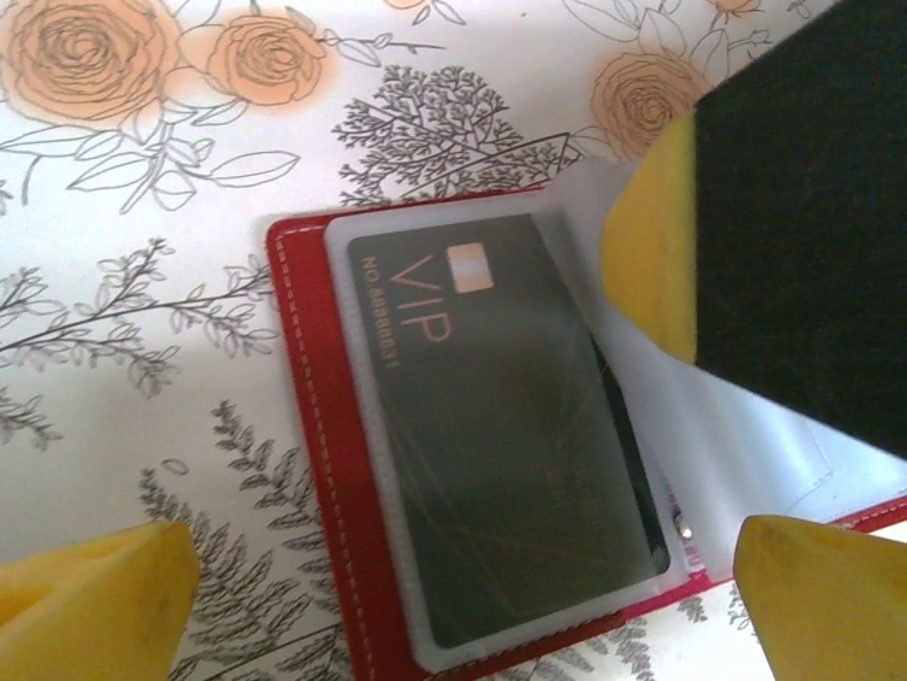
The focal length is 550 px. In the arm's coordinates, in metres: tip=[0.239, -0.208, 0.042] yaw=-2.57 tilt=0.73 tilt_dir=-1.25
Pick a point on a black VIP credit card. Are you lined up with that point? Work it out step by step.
Black VIP credit card: at (530, 507)
Spot straight below the gripper: (448, 534)
Gap right in the image ≈ 0.018 m
Gap up in the image ≈ 0.005 m
Image right, in the arm's axes = (cos(yaw), sin(yaw)) = (cos(-2.57), sin(-2.57)) = (-0.841, -0.541)
Image up, in the arm's axes = (-sin(yaw), cos(yaw)) = (0.541, -0.841)
Move = gap right × image right + gap up × image up = 0.018 × (-0.841, -0.541) + 0.005 × (0.541, -0.841) = (-0.012, -0.014) m
Goal = tip + move = (0.239, -0.208) + (-0.012, -0.014) = (0.227, -0.222) m
Distance to move = √((-0.012)² + (-0.014)²) = 0.018 m
Lined up (within 0.02 m)? 0.018 < 0.02, so yes
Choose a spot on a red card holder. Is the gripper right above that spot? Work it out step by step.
Red card holder: at (298, 251)
Spot straight below the gripper: (448, 534)
Gap right in the image ≈ -0.032 m
Gap up in the image ≈ 0.060 m
Image right, in the arm's axes = (cos(yaw), sin(yaw)) = (cos(-2.57), sin(-2.57)) = (-0.841, -0.541)
Image up, in the arm's axes = (-sin(yaw), cos(yaw)) = (0.541, -0.841)
Move = gap right × image right + gap up × image up = -0.032 × (-0.841, -0.541) + 0.060 × (0.541, -0.841) = (0.059, -0.033) m
Goal = tip + move = (0.239, -0.208) + (0.059, -0.033) = (0.298, -0.241) m
Distance to move = √(0.059² + (-0.033)²) = 0.068 m
Lined up (within 0.02 m)? 0.068 ≥ 0.02, so no
